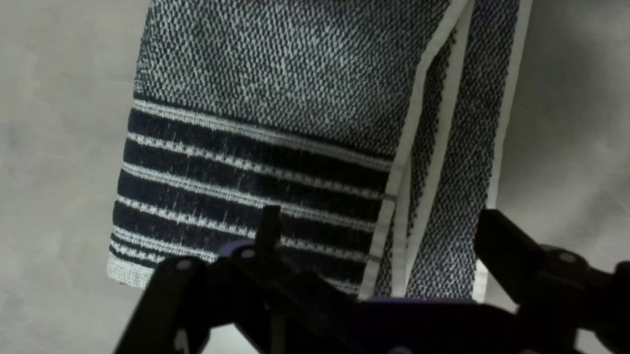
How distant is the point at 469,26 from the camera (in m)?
0.216

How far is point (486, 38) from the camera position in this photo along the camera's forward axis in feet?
0.743

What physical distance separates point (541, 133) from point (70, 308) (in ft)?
1.180

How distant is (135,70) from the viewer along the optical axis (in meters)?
0.254

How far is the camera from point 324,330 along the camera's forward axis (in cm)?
7.9

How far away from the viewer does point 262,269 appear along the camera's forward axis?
0.107 meters

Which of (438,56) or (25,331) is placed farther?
(25,331)

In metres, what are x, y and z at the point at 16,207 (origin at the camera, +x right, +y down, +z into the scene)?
(-0.218, 0.021, 0.265)

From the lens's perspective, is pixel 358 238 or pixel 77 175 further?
pixel 77 175

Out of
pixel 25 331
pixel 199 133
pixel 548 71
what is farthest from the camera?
pixel 25 331

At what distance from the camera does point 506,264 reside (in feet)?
0.449

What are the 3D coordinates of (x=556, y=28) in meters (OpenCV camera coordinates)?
(0.160, -0.099, 0.239)

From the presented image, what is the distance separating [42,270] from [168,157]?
0.495 ft

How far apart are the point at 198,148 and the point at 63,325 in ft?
0.603

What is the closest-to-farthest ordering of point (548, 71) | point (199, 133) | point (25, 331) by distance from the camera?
point (199, 133), point (548, 71), point (25, 331)

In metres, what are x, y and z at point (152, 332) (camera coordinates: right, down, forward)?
(-0.036, 0.035, 0.081)

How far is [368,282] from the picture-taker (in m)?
0.226

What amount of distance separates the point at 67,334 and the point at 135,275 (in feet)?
0.365

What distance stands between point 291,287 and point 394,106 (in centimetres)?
15.8

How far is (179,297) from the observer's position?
92mm

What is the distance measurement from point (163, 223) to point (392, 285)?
0.480 feet

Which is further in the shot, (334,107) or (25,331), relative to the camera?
(25,331)

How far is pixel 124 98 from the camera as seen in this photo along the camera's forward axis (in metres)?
0.256
